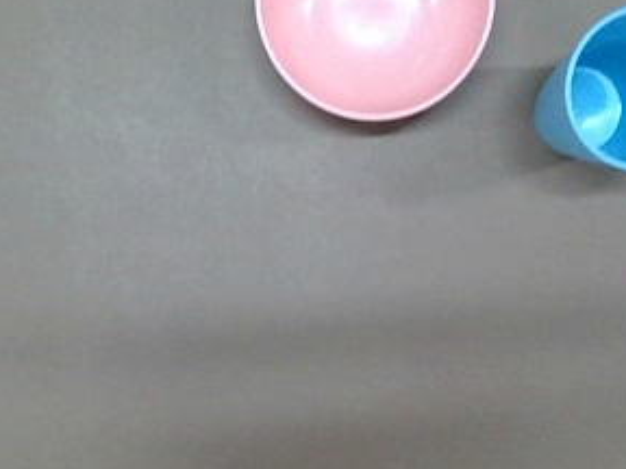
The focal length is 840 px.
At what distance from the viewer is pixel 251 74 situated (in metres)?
0.543

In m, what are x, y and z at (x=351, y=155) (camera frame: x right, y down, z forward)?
(0.024, -0.049, 0.546)

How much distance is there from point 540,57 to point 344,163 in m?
0.139

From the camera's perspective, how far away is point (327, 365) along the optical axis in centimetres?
54.9

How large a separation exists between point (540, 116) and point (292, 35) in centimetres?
15.7

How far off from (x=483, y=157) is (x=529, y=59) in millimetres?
66

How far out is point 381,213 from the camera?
1.795 feet

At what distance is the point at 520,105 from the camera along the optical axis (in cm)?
54.8

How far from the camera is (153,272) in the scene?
0.544m

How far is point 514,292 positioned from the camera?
55.1 cm

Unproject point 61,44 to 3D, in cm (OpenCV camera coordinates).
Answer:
(-15.9, -11.9, 54.0)

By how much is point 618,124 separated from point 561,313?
12.3 cm

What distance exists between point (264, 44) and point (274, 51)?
0.152 ft

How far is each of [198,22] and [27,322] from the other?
0.222m

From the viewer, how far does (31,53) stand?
0.539 meters

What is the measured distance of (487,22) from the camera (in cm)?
48.6

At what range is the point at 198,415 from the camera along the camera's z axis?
54.7 centimetres

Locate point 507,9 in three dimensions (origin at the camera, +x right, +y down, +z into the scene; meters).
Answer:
(0.121, -0.139, 0.546)
